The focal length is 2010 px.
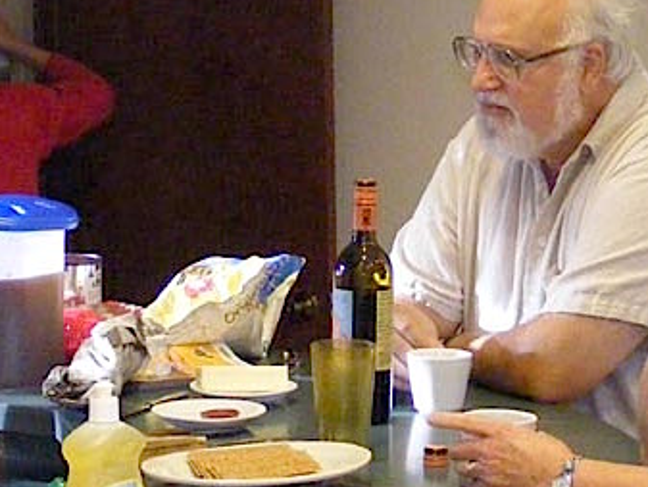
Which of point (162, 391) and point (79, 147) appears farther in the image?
point (79, 147)

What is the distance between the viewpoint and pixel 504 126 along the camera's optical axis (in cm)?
320

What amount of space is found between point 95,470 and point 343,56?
316 cm

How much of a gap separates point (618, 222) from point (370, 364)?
617 mm

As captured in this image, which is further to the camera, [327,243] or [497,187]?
[327,243]

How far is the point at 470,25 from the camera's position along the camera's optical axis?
485cm

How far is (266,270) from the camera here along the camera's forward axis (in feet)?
9.32

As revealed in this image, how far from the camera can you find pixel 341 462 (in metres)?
2.35

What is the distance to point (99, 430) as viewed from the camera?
1977 millimetres

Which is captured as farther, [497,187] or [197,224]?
[197,224]

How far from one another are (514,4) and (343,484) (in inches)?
46.1

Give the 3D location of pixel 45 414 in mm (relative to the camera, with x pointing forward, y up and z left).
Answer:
(2459, -211, 343)

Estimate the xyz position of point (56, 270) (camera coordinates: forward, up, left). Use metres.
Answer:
(2.61, -0.04, 0.35)

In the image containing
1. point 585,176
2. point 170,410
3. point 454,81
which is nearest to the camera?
point 170,410

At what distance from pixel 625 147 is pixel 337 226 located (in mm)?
1927

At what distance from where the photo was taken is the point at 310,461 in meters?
2.34

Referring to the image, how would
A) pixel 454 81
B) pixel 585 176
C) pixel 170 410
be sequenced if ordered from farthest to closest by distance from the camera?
pixel 454 81, pixel 585 176, pixel 170 410

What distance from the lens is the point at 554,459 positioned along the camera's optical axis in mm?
2243

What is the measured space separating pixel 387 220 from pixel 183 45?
682 mm

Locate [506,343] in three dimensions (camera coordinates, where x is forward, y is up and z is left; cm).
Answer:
(298, -15, -27)

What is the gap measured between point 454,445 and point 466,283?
1013mm

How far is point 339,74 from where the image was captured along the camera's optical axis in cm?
506

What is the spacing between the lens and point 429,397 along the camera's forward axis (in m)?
2.68
